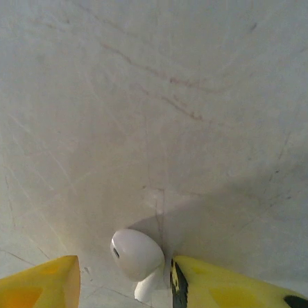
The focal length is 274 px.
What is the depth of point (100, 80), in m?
0.068
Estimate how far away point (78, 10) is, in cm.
6.2
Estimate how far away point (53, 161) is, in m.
0.084
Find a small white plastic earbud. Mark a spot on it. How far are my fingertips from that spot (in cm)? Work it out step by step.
Where the fingertips would meet: pixel (124, 270), depth ≈ 9.3 cm
Small white plastic earbud: pixel (136, 253), depth ≈ 8.6 cm
Ahead = object depth - fingertip depth = 8.6 - 9.3 = -0.7 cm
Right of the fingertips ≈ 0.4 cm
Down from the fingertips ≈ -0.8 cm
Straight-line distance = √(ahead² + right² + down²) = √((-0.7)² + 0.4² + (-0.8)²) = 1.1 cm
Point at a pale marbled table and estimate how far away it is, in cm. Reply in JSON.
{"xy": [109, 104], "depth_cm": 7.1}
